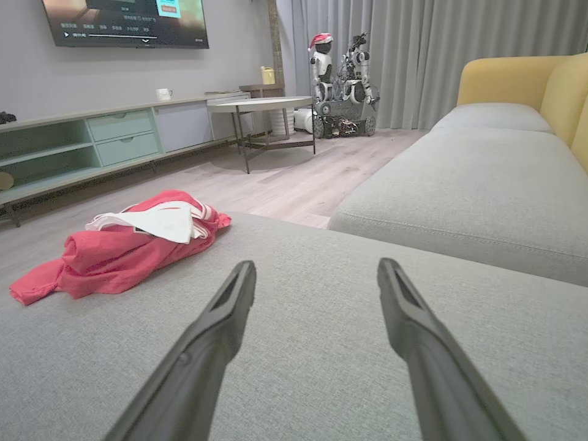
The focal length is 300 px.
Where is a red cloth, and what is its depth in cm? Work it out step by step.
Location: (111, 256)
Edge pixels: (114, 225), (126, 289)
Span in pixels = √((126 - 114)² + (289 - 225)²) = 65 px
Actual span ≈ 8.3 cm
Depth = focal length × actual span / span in pixels = 300 × 8.3 / 65 = 38.3 cm
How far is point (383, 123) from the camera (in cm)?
365.0
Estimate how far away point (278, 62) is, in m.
3.271
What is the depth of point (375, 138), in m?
3.136
